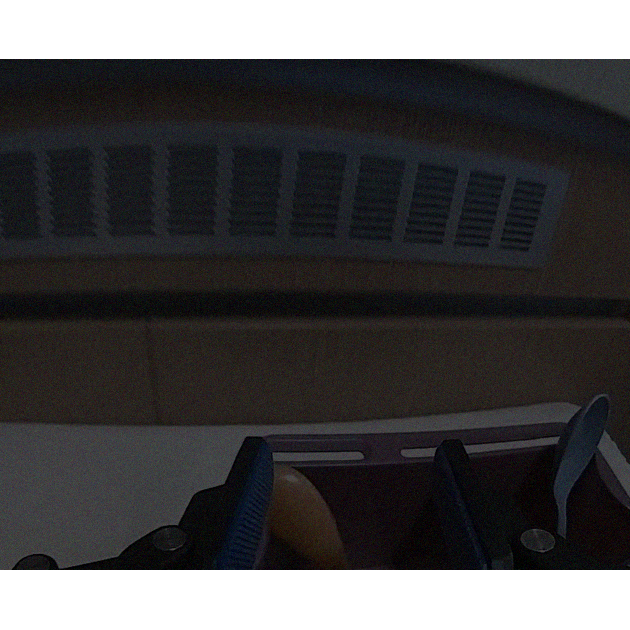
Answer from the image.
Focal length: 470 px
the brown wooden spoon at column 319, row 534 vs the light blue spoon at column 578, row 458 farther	light blue spoon
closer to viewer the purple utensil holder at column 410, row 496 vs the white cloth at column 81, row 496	purple utensil holder
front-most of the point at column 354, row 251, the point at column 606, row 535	point at column 606, row 535
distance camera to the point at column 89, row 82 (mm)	218
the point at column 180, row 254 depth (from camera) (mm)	282
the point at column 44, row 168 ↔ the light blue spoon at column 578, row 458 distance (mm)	343
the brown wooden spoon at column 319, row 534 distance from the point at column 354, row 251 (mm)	180
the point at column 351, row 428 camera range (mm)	372
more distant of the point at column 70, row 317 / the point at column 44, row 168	point at column 70, row 317
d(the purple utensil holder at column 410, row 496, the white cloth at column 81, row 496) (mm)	217
